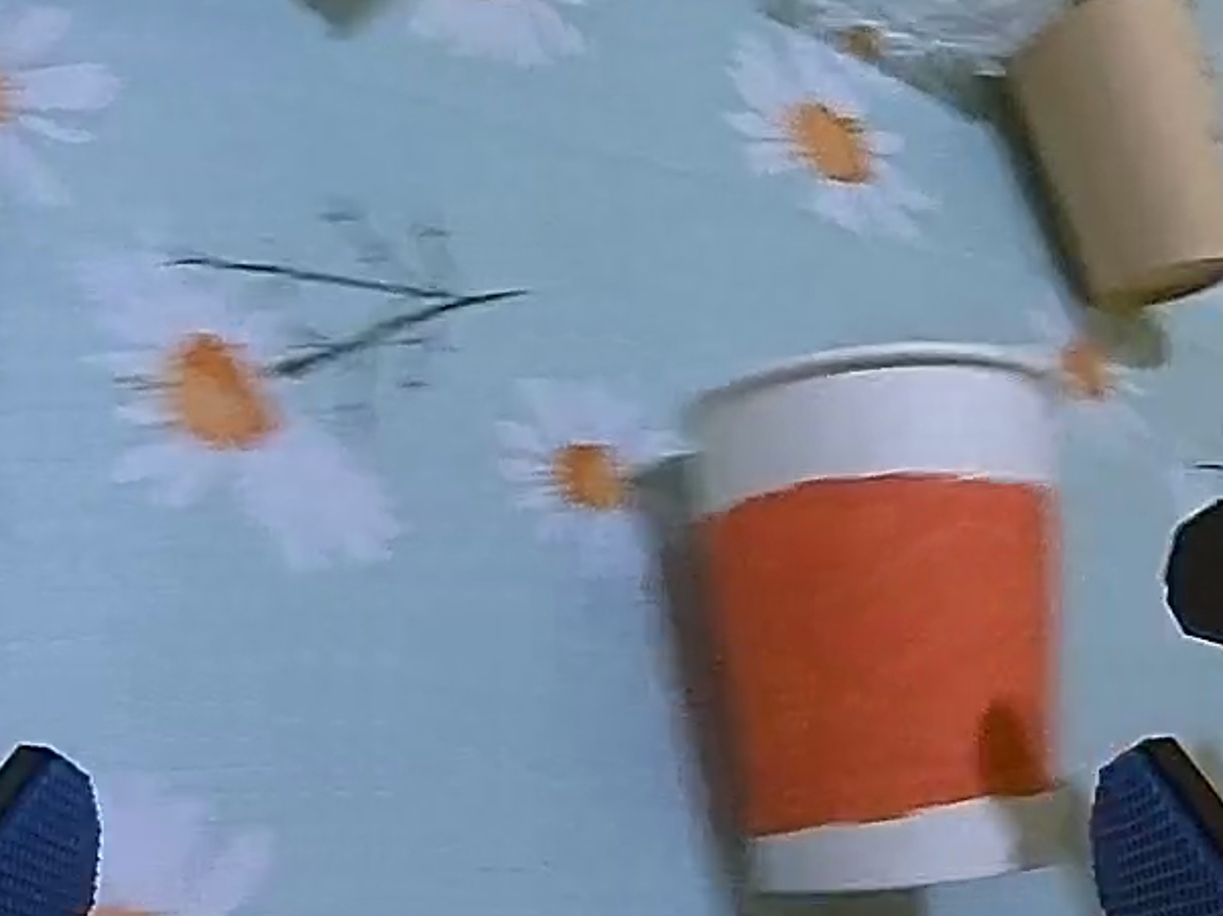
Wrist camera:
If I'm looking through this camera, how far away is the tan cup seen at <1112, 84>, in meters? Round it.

0.34

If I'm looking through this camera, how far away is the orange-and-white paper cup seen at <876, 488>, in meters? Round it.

0.21

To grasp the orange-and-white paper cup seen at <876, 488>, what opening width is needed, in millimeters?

62

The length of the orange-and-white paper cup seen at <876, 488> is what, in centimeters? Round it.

9

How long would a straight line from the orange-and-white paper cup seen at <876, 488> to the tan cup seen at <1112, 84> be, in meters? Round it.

0.20

